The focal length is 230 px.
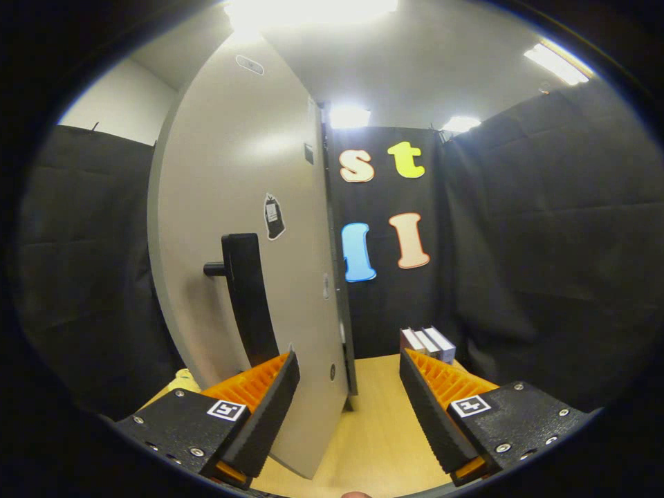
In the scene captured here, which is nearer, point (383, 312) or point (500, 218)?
point (500, 218)

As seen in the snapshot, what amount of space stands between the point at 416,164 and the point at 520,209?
24.49 inches

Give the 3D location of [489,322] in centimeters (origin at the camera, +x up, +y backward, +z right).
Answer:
(-37.6, -78.8, 70.1)

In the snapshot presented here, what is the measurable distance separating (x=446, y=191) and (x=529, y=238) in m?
0.556

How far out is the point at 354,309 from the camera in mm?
1023

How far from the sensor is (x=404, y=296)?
3.362ft

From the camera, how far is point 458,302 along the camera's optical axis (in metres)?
0.980

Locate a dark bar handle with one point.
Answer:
[246,297]

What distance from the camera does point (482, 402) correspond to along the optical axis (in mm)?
59

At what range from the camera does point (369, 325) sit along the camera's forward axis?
3.339 feet

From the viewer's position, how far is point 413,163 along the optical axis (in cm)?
109.1

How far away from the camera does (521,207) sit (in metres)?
0.648

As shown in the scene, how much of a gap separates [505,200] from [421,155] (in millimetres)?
572

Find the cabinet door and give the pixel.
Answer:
(234, 207)

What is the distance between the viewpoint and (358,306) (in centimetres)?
102.5

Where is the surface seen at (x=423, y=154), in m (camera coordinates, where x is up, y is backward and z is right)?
(0.617, -1.097, 0.500)

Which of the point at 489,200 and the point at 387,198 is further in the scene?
the point at 387,198

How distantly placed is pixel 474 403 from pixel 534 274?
88.5cm
